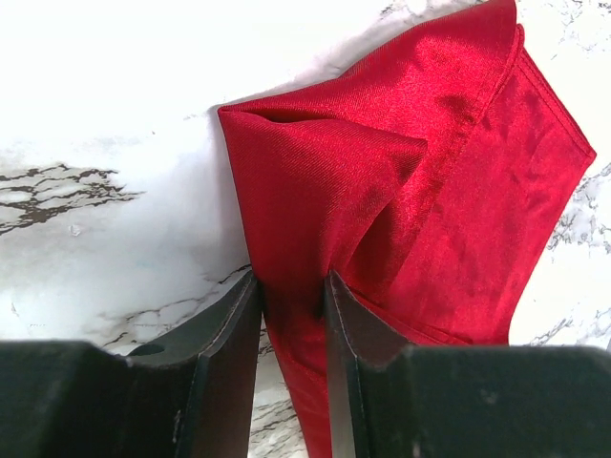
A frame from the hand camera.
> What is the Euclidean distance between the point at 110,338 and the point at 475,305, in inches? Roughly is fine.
9 in
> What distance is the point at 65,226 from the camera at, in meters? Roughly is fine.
0.11 m
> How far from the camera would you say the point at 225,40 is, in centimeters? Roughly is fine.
12 cm
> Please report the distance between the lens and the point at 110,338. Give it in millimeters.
129 mm
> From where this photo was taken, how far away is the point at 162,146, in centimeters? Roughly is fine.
12 cm
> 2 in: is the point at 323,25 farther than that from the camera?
yes
